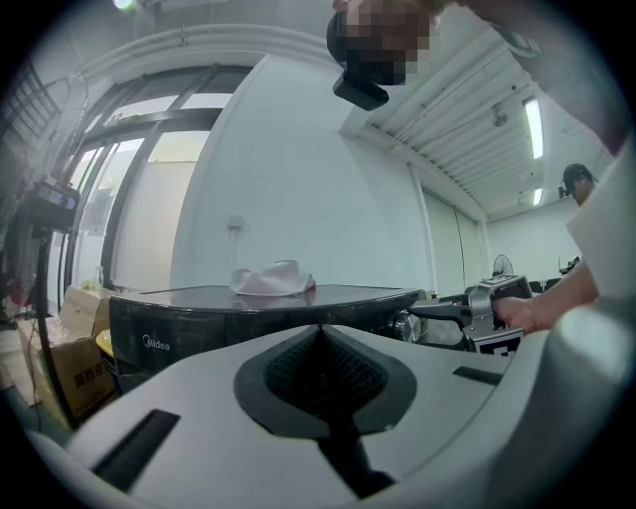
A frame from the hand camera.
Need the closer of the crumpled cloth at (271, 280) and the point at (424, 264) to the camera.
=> the crumpled cloth at (271, 280)
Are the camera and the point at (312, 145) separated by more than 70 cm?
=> yes
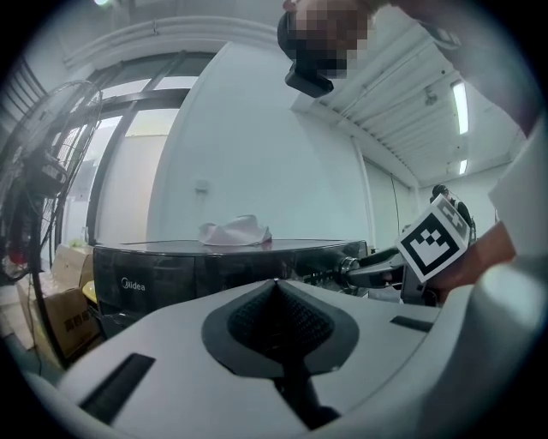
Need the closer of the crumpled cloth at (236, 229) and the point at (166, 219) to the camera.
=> the crumpled cloth at (236, 229)
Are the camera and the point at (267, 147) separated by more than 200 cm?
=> no
